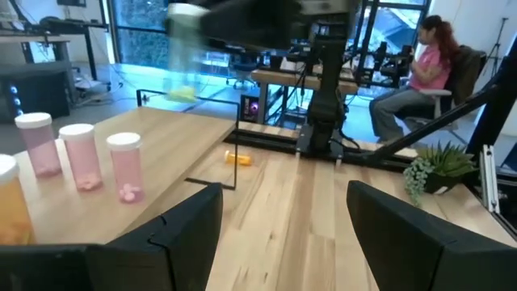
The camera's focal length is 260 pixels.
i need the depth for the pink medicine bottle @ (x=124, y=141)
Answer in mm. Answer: 227 millimetres
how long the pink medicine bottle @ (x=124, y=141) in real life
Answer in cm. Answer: 6.4 centimetres
